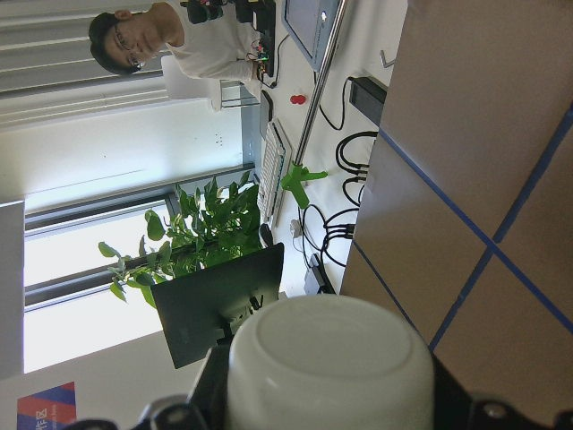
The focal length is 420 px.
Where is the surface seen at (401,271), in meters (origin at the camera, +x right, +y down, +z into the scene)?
(0.176, 0.089, 0.649)

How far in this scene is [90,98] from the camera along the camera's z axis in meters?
3.27

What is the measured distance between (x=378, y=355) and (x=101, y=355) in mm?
2760

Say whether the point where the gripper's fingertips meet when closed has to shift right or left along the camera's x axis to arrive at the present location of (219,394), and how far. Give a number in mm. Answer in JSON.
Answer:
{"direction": "left", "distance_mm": 32}

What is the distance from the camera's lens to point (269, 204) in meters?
1.41

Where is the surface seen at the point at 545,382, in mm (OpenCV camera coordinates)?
(273, 178, 440)

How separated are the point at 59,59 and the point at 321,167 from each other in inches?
112.22

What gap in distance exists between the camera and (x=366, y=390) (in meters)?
0.10

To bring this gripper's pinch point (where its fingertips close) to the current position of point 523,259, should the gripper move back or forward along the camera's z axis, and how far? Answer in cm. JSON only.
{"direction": "forward", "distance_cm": 26.7}

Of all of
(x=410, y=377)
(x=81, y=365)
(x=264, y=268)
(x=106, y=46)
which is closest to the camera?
(x=410, y=377)

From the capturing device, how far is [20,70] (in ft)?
9.73

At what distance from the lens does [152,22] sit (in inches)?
52.05

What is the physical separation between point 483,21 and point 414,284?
0.37 m

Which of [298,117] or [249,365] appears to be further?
[298,117]

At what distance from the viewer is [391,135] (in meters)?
0.59

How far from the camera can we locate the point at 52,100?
124.79 inches

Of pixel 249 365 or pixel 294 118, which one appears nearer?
pixel 249 365

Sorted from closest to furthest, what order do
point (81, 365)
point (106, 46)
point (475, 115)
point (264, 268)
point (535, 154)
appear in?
point (535, 154)
point (475, 115)
point (264, 268)
point (106, 46)
point (81, 365)

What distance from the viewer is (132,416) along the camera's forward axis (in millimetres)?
2244

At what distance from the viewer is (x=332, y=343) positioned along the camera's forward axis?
0.12 meters

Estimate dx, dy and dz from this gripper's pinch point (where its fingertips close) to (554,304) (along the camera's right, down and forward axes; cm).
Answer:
(24.9, 2.9, 24.5)

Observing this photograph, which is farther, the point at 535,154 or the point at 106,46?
the point at 106,46

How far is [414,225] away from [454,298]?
0.367ft

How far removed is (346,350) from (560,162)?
1.137ft

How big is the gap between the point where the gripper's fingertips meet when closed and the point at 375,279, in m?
0.59

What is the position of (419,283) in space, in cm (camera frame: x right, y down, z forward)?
(19.3, 10.1, 61.3)

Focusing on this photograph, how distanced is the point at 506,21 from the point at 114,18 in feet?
4.09
